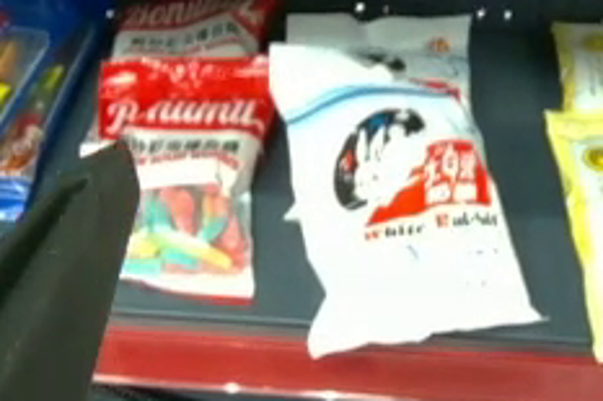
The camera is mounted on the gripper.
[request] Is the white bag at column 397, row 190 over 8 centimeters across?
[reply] Yes
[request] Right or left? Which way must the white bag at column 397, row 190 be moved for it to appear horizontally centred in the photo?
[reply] Left
